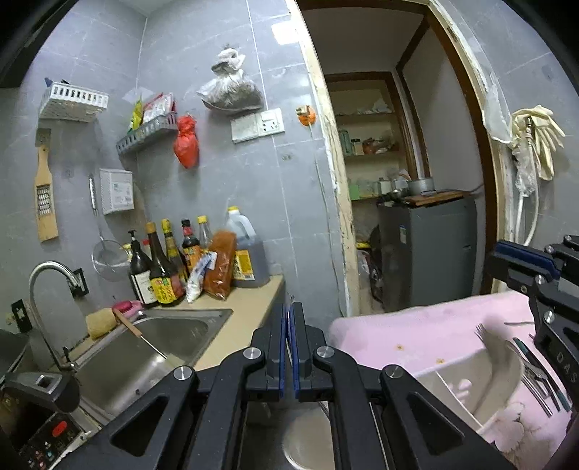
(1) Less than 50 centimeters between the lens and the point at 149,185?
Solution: No
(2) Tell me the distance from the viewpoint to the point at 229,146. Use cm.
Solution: About 66.2 centimeters
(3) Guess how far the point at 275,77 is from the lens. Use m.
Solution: About 0.574 meters
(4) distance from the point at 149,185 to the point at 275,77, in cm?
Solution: About 62.3 centimeters
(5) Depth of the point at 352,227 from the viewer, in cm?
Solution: About 70.0 centimeters
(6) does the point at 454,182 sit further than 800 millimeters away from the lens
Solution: Yes
